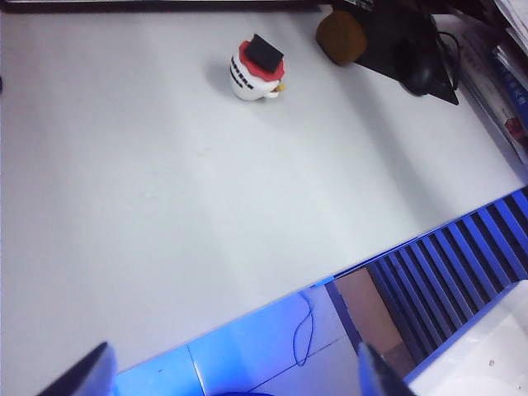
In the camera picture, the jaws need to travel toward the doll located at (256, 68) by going up.
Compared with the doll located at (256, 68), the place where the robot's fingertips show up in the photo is lower.
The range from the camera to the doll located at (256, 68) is 36.6 centimeters.
